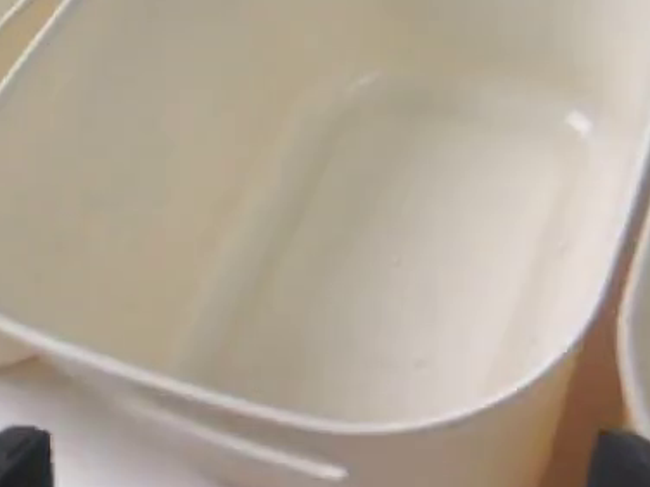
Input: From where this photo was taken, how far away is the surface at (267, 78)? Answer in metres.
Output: about 0.383 metres
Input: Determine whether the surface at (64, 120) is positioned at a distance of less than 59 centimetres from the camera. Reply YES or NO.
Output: YES
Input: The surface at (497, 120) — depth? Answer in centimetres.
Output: about 39.6 centimetres
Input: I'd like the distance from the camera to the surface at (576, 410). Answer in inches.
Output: about 12.3 inches
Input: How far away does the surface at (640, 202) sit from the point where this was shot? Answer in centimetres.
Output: about 18.9 centimetres
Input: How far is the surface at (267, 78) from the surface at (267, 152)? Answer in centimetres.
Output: about 3.4 centimetres
